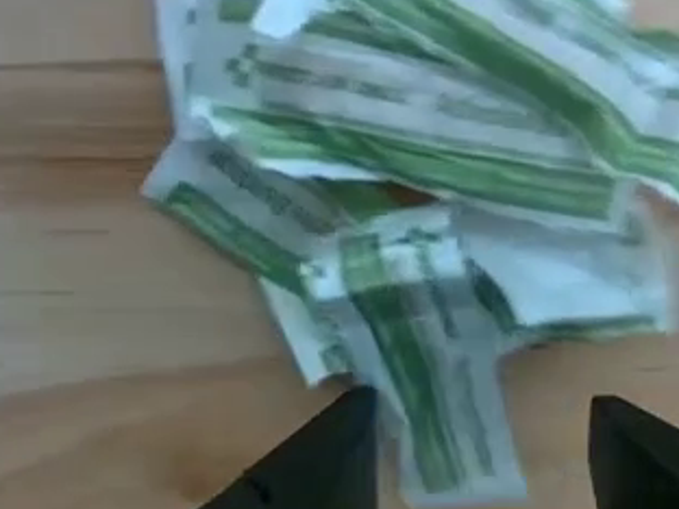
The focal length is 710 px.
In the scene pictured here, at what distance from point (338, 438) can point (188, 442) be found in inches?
1.47

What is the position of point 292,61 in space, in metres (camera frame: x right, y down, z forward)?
(-0.005, -0.023, 0.088)

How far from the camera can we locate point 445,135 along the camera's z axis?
9.4cm

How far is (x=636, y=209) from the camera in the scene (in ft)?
0.33

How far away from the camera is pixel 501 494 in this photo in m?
0.12

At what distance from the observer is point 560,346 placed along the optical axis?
110 millimetres

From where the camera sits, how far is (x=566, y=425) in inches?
4.55

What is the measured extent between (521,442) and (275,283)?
51 mm

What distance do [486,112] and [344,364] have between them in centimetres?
4.1

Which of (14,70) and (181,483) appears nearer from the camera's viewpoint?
(14,70)

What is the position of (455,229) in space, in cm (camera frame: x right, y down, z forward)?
(1.6, -0.3, 9.7)

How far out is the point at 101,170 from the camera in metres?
0.10

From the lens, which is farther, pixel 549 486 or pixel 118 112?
pixel 549 486

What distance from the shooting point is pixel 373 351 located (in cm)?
10.3

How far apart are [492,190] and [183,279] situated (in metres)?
0.05

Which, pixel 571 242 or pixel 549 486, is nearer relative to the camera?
pixel 571 242

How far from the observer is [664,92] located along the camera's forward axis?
91mm

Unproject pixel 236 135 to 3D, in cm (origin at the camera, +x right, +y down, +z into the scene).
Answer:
(-1.2, -1.5, 9.1)

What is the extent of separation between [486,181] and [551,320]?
0.02 m

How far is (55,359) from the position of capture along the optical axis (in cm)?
10.8

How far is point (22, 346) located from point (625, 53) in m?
0.09
